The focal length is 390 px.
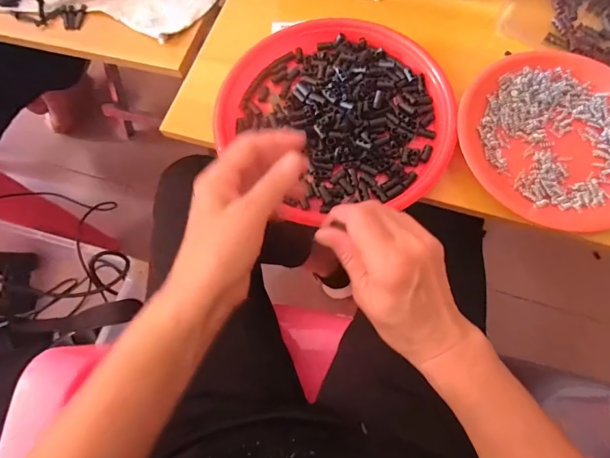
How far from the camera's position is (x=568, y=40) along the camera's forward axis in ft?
1.345

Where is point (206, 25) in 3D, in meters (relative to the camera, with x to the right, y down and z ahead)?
(-0.118, -0.247, 0.469)

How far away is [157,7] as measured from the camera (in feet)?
1.557

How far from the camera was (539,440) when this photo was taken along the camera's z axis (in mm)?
259

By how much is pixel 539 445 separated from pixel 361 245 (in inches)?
6.92

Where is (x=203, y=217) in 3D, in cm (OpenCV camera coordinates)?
(-6.5, -0.8, 26.0)

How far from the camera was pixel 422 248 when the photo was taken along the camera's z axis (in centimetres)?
26.8

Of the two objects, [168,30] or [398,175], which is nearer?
[398,175]

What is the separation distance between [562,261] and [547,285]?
0.210 ft

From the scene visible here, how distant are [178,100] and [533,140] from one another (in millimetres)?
386

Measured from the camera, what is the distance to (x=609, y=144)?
372 millimetres

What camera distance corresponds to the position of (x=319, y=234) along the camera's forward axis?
280 mm

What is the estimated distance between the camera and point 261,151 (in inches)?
11.54

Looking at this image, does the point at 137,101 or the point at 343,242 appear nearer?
the point at 343,242

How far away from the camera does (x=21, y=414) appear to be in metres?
0.364

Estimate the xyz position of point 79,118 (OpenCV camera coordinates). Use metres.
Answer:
(-0.500, -0.252, 0.899)

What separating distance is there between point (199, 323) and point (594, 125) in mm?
421

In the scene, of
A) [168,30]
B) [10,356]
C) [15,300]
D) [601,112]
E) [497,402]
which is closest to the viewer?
[497,402]

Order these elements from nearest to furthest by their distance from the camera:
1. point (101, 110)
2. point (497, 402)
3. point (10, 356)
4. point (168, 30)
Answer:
point (497, 402)
point (168, 30)
point (10, 356)
point (101, 110)

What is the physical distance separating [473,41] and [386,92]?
6.09 inches

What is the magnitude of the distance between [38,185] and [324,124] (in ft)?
2.879

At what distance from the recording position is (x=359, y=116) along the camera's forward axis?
1.266 feet

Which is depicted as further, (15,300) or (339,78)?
(15,300)
